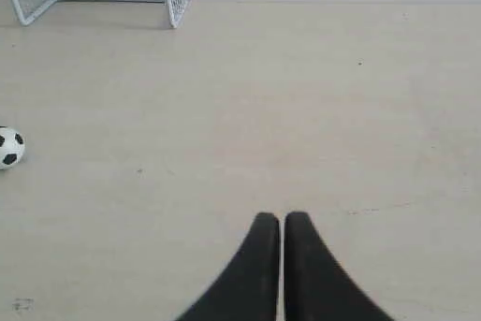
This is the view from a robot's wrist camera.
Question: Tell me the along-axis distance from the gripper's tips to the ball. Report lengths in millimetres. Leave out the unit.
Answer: 246

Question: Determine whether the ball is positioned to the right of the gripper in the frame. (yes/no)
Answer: no

